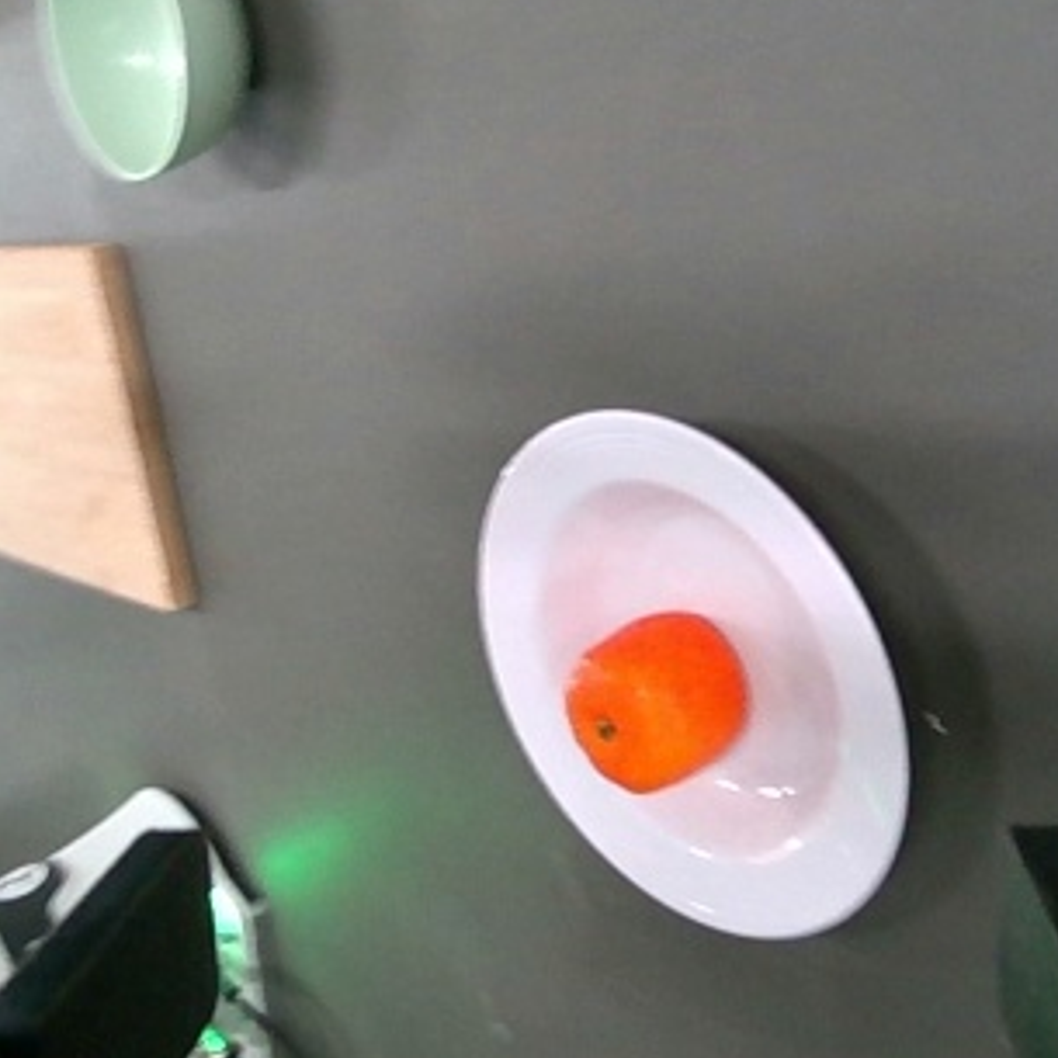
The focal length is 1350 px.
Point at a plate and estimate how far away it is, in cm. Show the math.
Location: (626, 515)
Edges: (566, 420), (820, 928)
Size in the image = sqrt((820 - 566)**2 + (928 - 420)**2) = 568 px
Actual size ~ 21.6 cm
Distance = focal length * actual size / size in the image = 1350 * 21.6 / 568 = 51.3 cm
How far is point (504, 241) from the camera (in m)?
0.579
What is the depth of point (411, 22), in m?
0.583
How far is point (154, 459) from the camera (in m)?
0.839
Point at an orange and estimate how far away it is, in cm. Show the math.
Location: (653, 692)
Edges: (580, 747), (732, 656)
Size in the image = sqrt((732 - 580)**2 + (747 - 656)**2) = 177 px
Actual size ~ 6.9 cm
Distance = focal length * actual size / size in the image = 1350 * 6.9 / 177 = 52.6 cm
